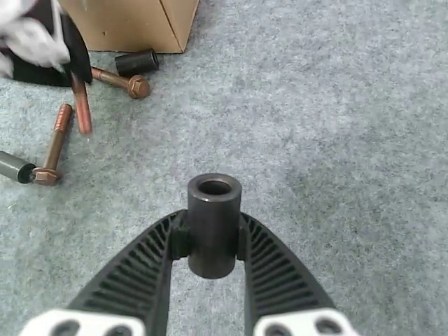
Set the gripper width for the sleeve: how wide is it?
0.02 m.

Roughly how long would you say the sleeve is?
0.04 m.

Give the depth of the sleeve relative to the camera.
0.11 m.

